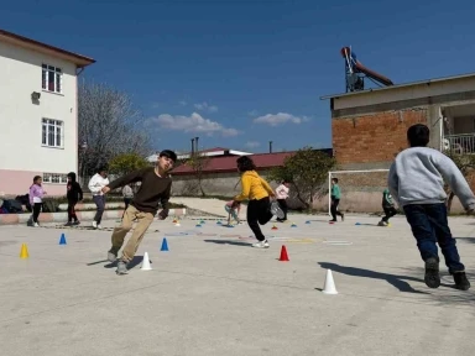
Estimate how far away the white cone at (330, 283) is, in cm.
491.4
